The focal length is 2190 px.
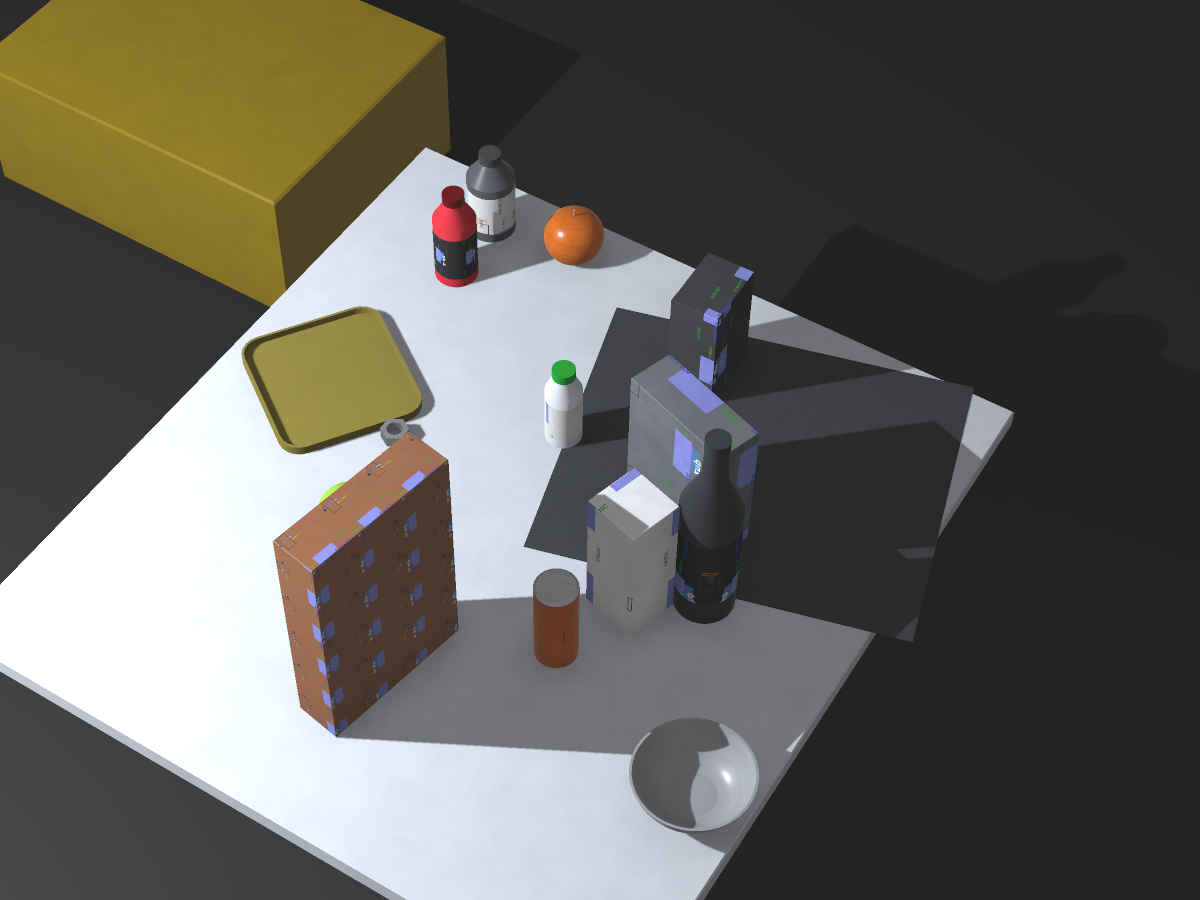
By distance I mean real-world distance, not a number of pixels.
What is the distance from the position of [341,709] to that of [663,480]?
483mm

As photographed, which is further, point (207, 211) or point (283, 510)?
point (207, 211)

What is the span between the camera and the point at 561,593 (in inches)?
97.16

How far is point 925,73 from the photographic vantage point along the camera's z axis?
4147 mm

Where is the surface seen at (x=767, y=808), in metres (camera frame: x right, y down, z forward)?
(0.241, 0.515, 3.148)

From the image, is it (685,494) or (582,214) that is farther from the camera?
(582,214)

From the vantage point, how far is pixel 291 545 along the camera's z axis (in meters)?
2.270

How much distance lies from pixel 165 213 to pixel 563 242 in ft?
3.477

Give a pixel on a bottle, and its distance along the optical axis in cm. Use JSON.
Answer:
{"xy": [563, 406], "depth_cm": 270.8}

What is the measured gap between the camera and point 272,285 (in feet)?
12.098

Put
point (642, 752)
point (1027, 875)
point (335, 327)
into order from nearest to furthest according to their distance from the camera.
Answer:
point (642, 752), point (335, 327), point (1027, 875)

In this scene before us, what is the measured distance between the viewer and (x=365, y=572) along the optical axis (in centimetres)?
233.9

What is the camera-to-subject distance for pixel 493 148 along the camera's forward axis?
2918 mm

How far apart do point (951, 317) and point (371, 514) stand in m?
1.709

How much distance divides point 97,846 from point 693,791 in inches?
41.16

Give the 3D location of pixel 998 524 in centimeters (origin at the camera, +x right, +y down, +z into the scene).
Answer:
(63.2, 11.8, 347.7)

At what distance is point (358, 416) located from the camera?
110.07 inches

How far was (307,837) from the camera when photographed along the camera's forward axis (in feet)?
7.937
